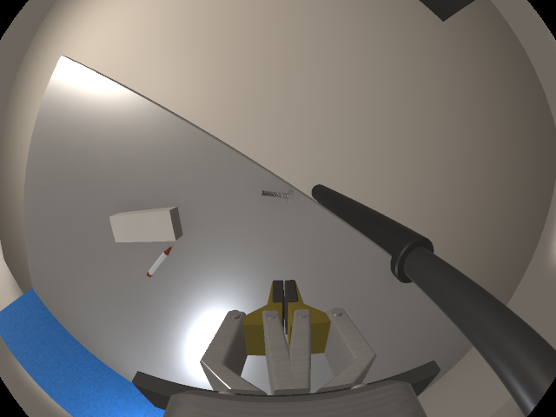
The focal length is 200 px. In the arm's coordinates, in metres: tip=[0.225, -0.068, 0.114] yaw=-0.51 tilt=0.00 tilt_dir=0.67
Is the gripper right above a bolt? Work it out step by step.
Bolt: pixel (280, 195)
Where the gripper would land: (278, 216)
Gap right in the image: about 0.002 m
Gap up in the image: about 0.031 m
Image right, in the arm's axes = (cos(yaw), sin(yaw)) = (cos(-0.51), sin(-0.51)) = (0.873, -0.488)
Image up, in the arm's axes = (-sin(yaw), cos(yaw)) = (0.488, 0.873)
Move = gap right * image right + gap up * image up = 0.002 * (0.873, -0.488) + 0.031 * (0.488, 0.873) = (0.017, 0.026) m
Goal = tip + move = (0.225, -0.068) + (0.017, 0.026) = (0.242, -0.042) m
Length of the move = sqrt(0.017^2 + 0.026^2) = 0.031 m
Lined up (within 0.02 m)? 0.031 >= 0.02, so no
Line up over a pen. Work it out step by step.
Pen: pixel (159, 261)
Where the gripper would land: (278, 216)
Gap right in the image: about -0.198 m
Gap up in the image: about -0.075 m
Image right, in the arm's axes = (cos(yaw), sin(yaw)) = (cos(-0.51), sin(-0.51)) = (0.873, -0.488)
Image up, in the arm's axes = (-sin(yaw), cos(yaw)) = (0.488, 0.873)
Move = gap right * image right + gap up * image up = -0.198 * (0.873, -0.488) + (-0.075) * (0.488, 0.873) = (-0.209, 0.031) m
Goal = tip + move = (0.225, -0.068) + (-0.209, 0.031) = (0.016, -0.037) m
Length of the move = sqrt((-0.209)^2 + 0.031^2) = 0.211 m
Lined up before moving (within 0.02 m)? 0.211 >= 0.02, so no
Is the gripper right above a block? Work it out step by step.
Block: pixel (147, 225)
Where the gripper would land: (278, 216)
Gap right in the image: about -0.196 m
Gap up in the image: about -0.006 m
Image right, in the arm's axes = (cos(yaw), sin(yaw)) = (cos(-0.51), sin(-0.51)) = (0.873, -0.488)
Image up, in the arm's axes = (-sin(yaw), cos(yaw)) = (0.488, 0.873)
Move = gap right * image right + gap up * image up = -0.196 * (0.873, -0.488) + (-0.006) * (0.488, 0.873) = (-0.174, 0.090) m
Goal = tip + move = (0.225, -0.068) + (-0.174, 0.090) = (0.051, 0.022) m
Length of the move = sqrt((-0.174)^2 + 0.090^2) = 0.196 m
Lined up (within 0.02 m)? 0.196 >= 0.02, so no
